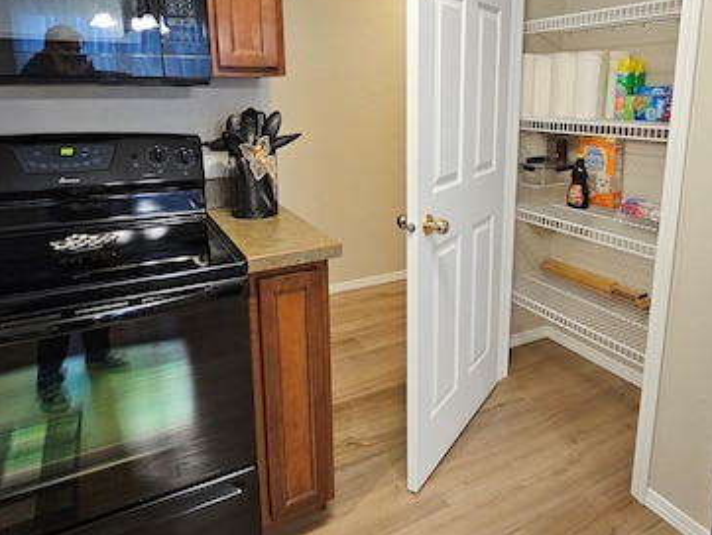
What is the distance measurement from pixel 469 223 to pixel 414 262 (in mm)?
388

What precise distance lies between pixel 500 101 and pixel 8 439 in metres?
1.76

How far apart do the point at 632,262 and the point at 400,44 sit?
6.51ft

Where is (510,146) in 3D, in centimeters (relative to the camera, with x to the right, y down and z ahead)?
(66, -52, 208)

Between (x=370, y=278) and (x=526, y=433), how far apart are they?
171 cm

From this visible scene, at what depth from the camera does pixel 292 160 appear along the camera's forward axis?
314 cm

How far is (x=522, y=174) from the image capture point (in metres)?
2.31

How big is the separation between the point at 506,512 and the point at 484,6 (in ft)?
5.50

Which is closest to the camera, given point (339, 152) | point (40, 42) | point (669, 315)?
point (40, 42)

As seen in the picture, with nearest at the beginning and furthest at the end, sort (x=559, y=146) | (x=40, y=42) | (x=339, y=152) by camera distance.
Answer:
(x=40, y=42) → (x=559, y=146) → (x=339, y=152)

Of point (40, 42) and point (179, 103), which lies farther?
point (179, 103)

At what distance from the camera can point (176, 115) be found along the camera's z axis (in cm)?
174

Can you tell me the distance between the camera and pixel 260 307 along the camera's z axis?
4.54 feet

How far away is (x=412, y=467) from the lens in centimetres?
180

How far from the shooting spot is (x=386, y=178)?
11.3ft

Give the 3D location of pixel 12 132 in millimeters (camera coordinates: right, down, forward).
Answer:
(-992, -409, 1584)

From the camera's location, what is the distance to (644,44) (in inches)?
77.4

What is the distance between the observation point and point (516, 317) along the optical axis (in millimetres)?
2686

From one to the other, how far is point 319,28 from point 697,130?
2.28 metres

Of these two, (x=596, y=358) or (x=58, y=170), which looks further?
(x=596, y=358)

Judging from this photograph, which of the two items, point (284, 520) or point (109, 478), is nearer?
point (109, 478)

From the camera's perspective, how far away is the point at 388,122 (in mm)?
3360

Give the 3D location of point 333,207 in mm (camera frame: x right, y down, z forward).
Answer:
(-128, -409, 3352)
